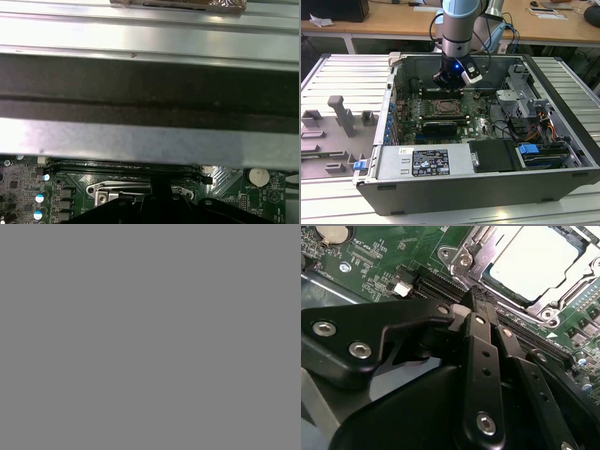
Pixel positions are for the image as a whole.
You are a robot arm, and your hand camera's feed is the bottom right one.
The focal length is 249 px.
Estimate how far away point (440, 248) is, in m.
0.16
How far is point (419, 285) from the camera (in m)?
0.16
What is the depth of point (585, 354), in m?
0.20
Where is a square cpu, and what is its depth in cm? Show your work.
Position in the image: (539, 261)
Edge pixels: (513, 290), (559, 233)
Span in the image = √((559 − 513)² + (290 − 233)²) = 73 px
True span ≈ 4.3 cm
Depth = focal length × true span ÷ span in the image = 249 × 4.3 ÷ 73 = 14.7 cm
